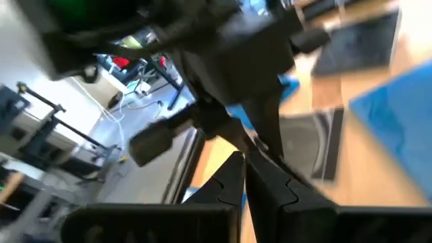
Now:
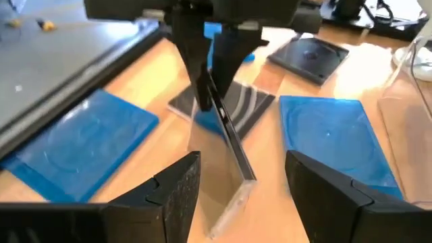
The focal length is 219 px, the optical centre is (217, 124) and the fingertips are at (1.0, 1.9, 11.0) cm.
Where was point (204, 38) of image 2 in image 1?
[232, 116]
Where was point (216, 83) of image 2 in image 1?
[266, 142]
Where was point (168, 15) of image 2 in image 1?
[194, 120]
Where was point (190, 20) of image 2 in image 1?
[212, 112]
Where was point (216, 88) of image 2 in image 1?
[267, 146]
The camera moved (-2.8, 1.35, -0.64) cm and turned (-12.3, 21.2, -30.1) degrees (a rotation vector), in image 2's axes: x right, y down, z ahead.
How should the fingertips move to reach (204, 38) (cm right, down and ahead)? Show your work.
Match in image 1: (232, 116)
Lens distortion: small
With the camera's turn undone = (232, 116) rotated by (12.3, -21.2, 30.1) degrees = (167, 56)
Shift in x = 167 − 204 = -37 px
Pixels from centre = 167 − 217 = -50 px
Depth = (focal length × move right − pixels from centre × move ahead) ÷ shift = (219 × (-2.8) − (-50) × (-0.64)) ÷ (-37) = (-613.2 − 32) ÷ (-37) = -645.2 ÷ (-37) = 17.4 cm
Right of the camera = (x − centre x) × depth ÷ focal length = (204 − 217) × 17.4 ÷ 219 = -1.0 cm
Down from the camera = (y − centre y) × depth ÷ focal length = (38 − 124) × 17.4 ÷ 219 = -6.8 cm
Offset = (right, down, depth) − fingertips = (-1.0, -6.8, 17.4) − (1.0, 1.9, 11.0) = (-2.0, -8.7, 6.4) cm
Between the fingers? no
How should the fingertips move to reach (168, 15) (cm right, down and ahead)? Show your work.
Match in image 1: (194, 120)
Lens distortion: small
With the camera's turn undone = (194, 120) rotated by (12.3, -21.2, 30.1) degrees = (126, 35)
Shift in x = 126 − 168 = -42 px
Pixels from centre = 126 − 217 = -91 px
Depth = (focal length × move right − pixels from centre × move ahead) ÷ shift = (219 × (-2.8) − (-91) × (-0.64)) ÷ (-42) = (-613.2 − 58.24) ÷ (-42) = -671.44 ÷ (-42) = 16.0 cm
Right of the camera = (x − centre x) × depth ÷ focal length = (168 − 217) × 16.0 ÷ 219 = -3.6 cm
Down from the camera = (y − centre y) × depth ÷ focal length = (15 − 124) × 16.0 ÷ 219 = -8.0 cm
Offset = (right, down, depth) − fingertips = (-3.6, -8.0, 16.0) − (1.0, 1.9, 11.0) = (-4.6, -9.9, 5.0) cm
Between the fingers? no
